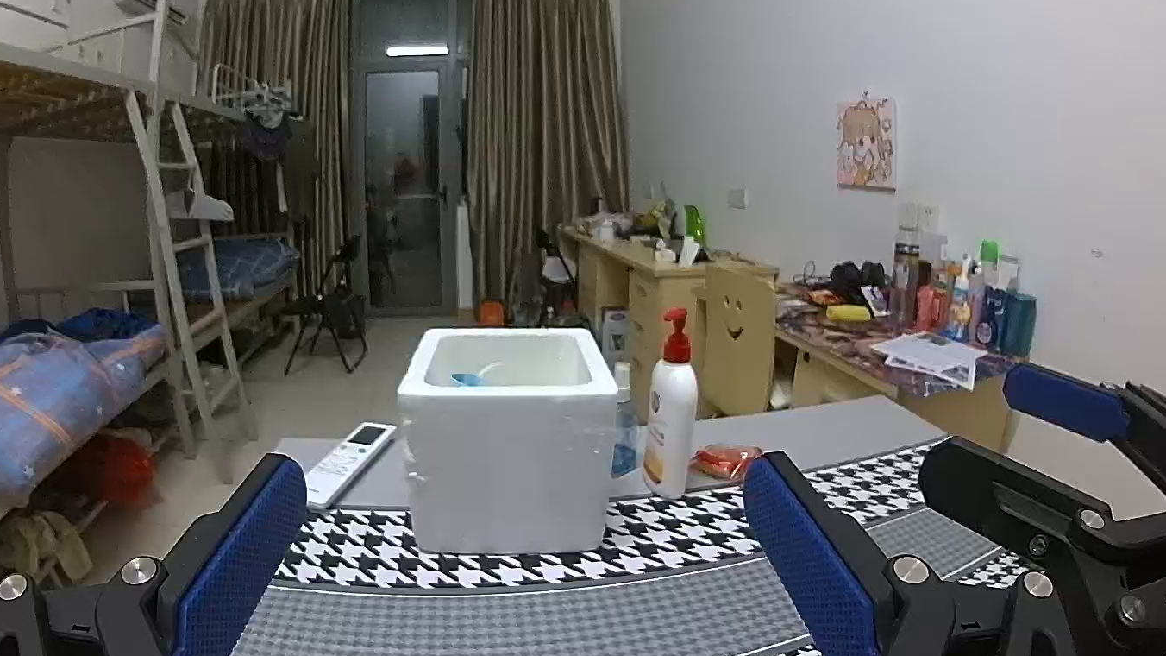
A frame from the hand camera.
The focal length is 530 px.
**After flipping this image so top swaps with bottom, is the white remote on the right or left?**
left

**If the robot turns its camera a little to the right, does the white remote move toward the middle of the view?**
no

